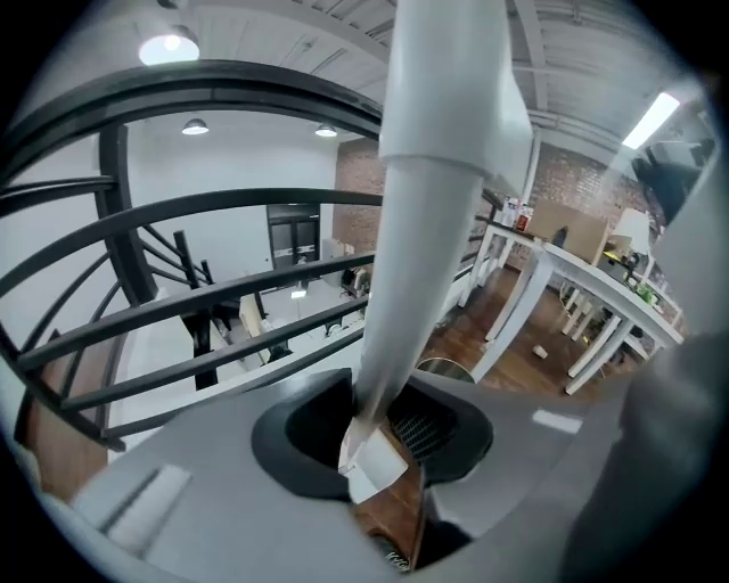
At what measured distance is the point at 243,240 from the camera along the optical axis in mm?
4491

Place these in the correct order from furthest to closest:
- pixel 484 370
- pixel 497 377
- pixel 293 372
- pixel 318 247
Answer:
pixel 318 247 > pixel 497 377 > pixel 484 370 > pixel 293 372

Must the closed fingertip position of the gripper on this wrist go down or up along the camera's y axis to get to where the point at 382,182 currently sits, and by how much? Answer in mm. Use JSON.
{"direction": "up", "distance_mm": 2924}

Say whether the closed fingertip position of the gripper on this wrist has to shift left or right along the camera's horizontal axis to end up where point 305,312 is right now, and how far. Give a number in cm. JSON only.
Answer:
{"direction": "left", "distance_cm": 188.7}

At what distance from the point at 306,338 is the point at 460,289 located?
152.22 inches

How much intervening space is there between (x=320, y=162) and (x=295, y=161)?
2.933 feet

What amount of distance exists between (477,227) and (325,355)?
3736mm

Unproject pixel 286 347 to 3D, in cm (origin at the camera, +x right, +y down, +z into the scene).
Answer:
(-157.8, 123.7, 316.8)

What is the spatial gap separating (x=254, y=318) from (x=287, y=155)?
15.235 ft

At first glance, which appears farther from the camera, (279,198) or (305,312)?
(305,312)

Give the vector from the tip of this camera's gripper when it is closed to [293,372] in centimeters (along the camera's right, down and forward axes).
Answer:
(-26.9, 26.2, 45.0)

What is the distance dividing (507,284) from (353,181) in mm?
5126

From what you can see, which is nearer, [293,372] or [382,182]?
[293,372]

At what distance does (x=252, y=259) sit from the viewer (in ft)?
16.240

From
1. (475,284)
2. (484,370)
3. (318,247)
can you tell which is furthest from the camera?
(318,247)

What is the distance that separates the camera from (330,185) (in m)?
5.596

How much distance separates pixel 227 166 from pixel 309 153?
2.469 meters

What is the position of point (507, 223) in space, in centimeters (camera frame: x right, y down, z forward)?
(102.9, -45.4, 99.4)

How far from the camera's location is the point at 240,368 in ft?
9.476

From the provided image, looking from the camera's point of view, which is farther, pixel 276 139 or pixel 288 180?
pixel 288 180

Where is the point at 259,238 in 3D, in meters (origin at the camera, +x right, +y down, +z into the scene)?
(-3.348, -1.516, 4.833)

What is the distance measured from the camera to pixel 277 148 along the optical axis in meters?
3.774

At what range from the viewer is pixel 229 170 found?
3.260 metres

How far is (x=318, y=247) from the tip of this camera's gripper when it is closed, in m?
7.088

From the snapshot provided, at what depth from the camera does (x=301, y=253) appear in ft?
20.806

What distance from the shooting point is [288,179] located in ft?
14.837

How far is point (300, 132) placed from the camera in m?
3.894
